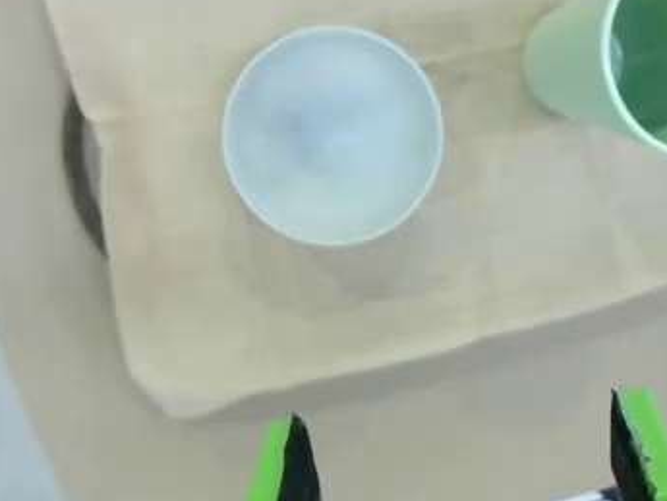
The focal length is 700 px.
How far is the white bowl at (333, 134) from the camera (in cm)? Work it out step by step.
True span ≈ 12.5 cm
Edges: (223, 136), (443, 136)
Span in the image = 443 − 223 = 220 px
Depth = focal length × true span / span in the image = 700 × 12.5 / 220 = 39.8 cm
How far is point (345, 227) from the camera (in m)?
0.392
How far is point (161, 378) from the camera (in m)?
0.407
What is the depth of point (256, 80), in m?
0.391
